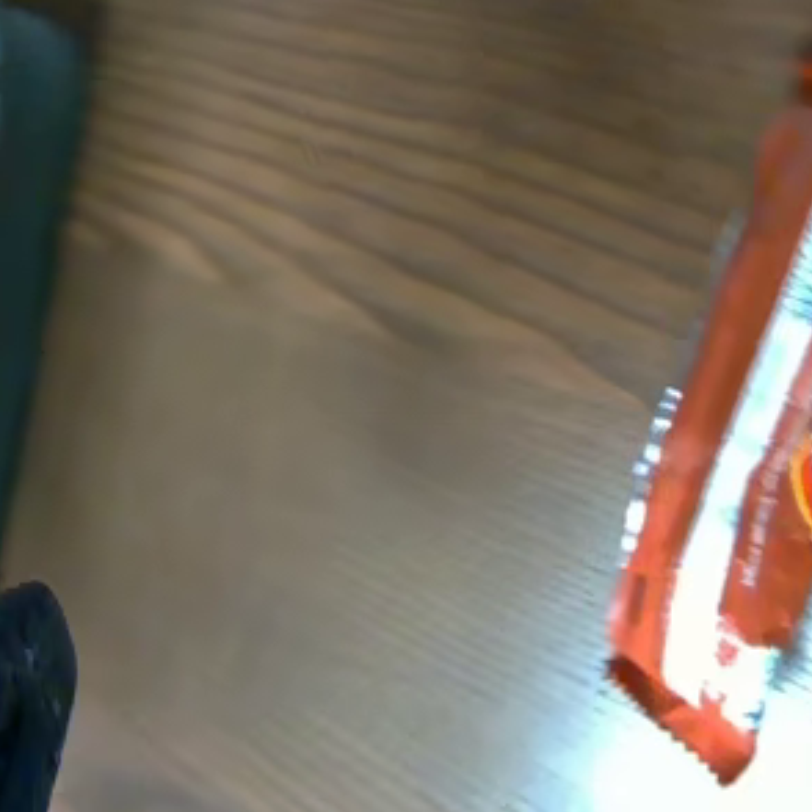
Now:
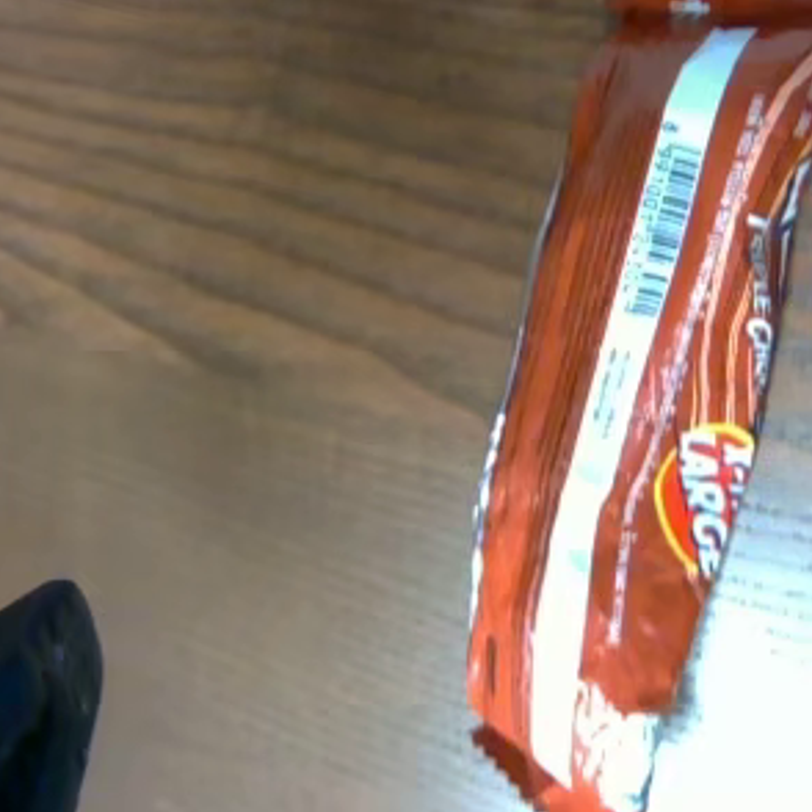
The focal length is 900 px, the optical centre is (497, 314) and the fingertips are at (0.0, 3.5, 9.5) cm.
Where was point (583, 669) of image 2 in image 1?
[722, 605]
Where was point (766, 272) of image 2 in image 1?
out of view
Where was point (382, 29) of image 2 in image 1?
[592, 75]
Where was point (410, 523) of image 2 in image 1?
[566, 484]
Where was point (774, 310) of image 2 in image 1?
out of view
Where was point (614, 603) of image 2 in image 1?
[752, 553]
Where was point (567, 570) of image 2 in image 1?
[715, 523]
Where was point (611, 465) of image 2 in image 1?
[763, 439]
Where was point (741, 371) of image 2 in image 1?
out of view
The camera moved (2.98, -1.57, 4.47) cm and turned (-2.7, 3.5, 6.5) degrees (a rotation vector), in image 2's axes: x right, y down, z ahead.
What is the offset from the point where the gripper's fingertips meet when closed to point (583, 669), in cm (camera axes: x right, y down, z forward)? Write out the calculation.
Match in image 1: (722, 605)
Lens distortion: small
Without the rotation = (722, 605) rotated by (2.7, -3.5, -6.5) degrees = (690, 532)
Disparity in y = 532 − 669 = -137 px
Pixels from centre = 532 − 314 = 218 px
Depth = (focal length × move down − pixels from centre × move ahead) ÷ disparity = (900 × (-1.57) − 218 × 4.47) ÷ (-137) = (-1413 − 974.46) ÷ (-137) = -2387.46 ÷ (-137) = 17.4 cm
Right of the camera = (x − centre x) × depth ÷ focal length = (583 − 497) × 17.4 ÷ 900 = 1.7 cm
Down from the camera = (y − centre y) × depth ÷ focal length = (669 − 314) × 17.4 ÷ 900 = 6.9 cm
From the fingertips = (right, down, depth) − fingertips = (1.7, 6.9, 17.4) − (0.0, 3.5, 9.5) = (1.7, 3.4, 7.9) cm
Would closing now pinch that exact spot? no
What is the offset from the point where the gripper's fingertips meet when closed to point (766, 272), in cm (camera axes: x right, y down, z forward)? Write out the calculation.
Match in image 1: out of view, so can't triangulate
Depth by eye ≈ 16.3 cm
Right of the camera = (x − centre x) × depth ÷ focal length = (766 − 497) × 16.3 ÷ 900 = 4.9 cm
Down from the camera = (y − centre y) × depth ÷ focal length = (272 − 314) × 16.3 ÷ 900 = -0.8 cm
From the fingertips = (right, down, depth) − fingertips = (4.9, -0.8, 16.3) − (0.0, 3.5, 9.5) = (4.9, -4.3, 6.8) cm
Would closing now pinch that exact spot? no
